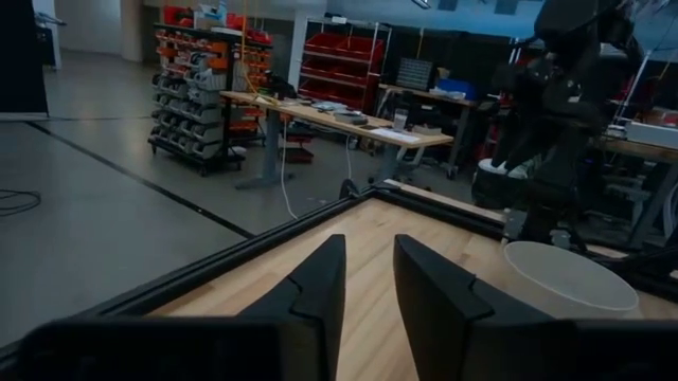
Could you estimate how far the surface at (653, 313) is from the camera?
Around 1.8 feet.
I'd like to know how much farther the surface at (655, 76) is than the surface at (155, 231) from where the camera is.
It's 2.5 feet farther away.
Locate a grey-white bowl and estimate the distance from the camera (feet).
(567, 280), 1.7 feet
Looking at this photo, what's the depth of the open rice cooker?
I can't spot any open rice cooker.
